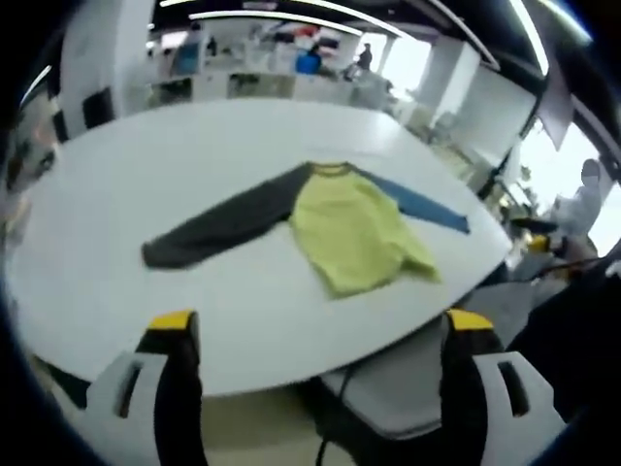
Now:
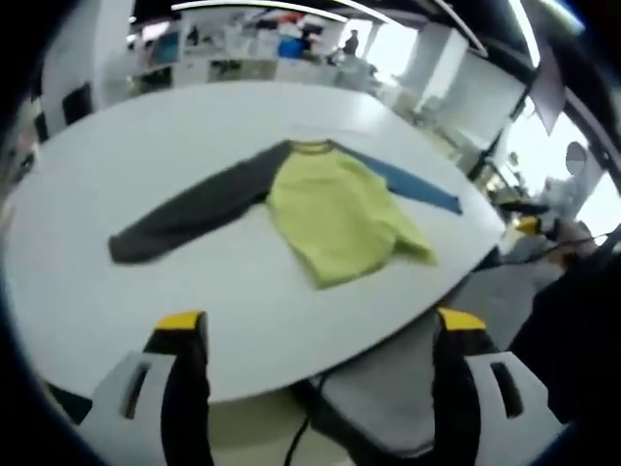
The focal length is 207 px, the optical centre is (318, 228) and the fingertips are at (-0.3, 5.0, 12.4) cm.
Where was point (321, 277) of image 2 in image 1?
[336, 289]
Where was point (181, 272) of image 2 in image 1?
[211, 280]
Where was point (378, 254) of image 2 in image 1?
[387, 272]
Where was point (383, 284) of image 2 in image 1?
[391, 298]
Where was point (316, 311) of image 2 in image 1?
[329, 318]
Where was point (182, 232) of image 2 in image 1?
[212, 245]
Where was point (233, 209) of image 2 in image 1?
[258, 226]
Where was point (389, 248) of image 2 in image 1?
[397, 266]
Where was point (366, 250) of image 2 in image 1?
[376, 268]
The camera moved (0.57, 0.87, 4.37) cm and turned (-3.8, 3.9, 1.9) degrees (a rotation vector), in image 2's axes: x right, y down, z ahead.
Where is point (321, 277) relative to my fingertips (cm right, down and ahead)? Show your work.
In image 1: (336, 289)
Lens distortion: small
Corrected for the turn = (336, 289) rotated by (3.8, -3.9, -1.9) degrees = (323, 274)
Disparity in y = 274 − 277 = -3 px, too small to triangulate
Depth by eye ≈ 29.9 cm
Right of the camera = (x − centre x) × depth ÷ focal length = (321 − 318) × 29.9 ÷ 207 = 0.4 cm
Down from the camera = (y − centre y) × depth ÷ focal length = (277 − 228) × 29.9 ÷ 207 = 7.1 cm
From the fingertips = (right, down, depth) − fingertips = (0.4, 7.1, 29.9) − (-0.3, 5.0, 12.4) = (0.7, 2.1, 17.5) cm
Between the fingers? no
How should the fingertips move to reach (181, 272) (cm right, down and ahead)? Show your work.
In image 1: (211, 280)
Lens distortion: too large to triangulate
Depth by eye ≈ 24.2 cm
Right of the camera ≈ -19.4 cm
Down from the camera ≈ 6.2 cm
From the fingertips = (right, down, depth) − fingertips = (-19.4, 6.2, 24.2) − (-0.3, 5.0, 12.4) = (-19.1, 1.2, 11.8) cm
Between the fingers? no
